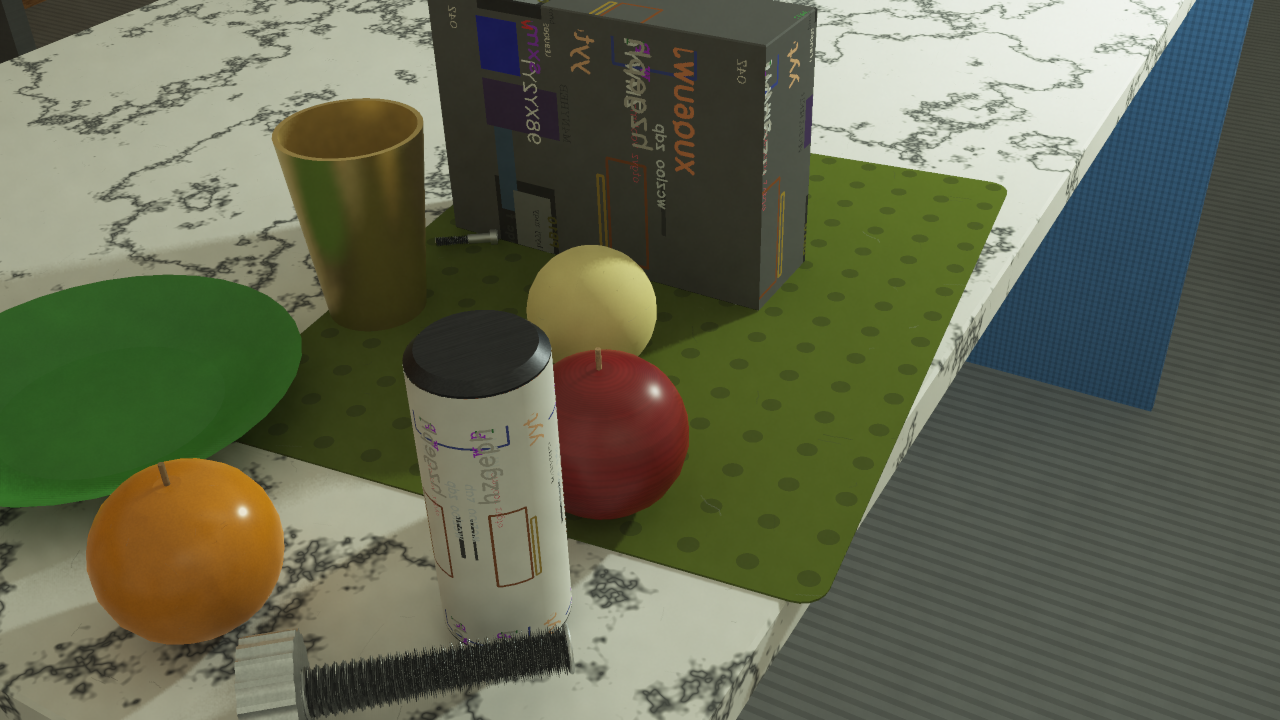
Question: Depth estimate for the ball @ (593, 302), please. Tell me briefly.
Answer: It's 24.6 inches away.

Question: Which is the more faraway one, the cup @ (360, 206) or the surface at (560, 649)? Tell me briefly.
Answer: The cup @ (360, 206).

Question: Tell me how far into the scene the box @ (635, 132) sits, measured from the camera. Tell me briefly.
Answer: Looks like 27.3 inches.

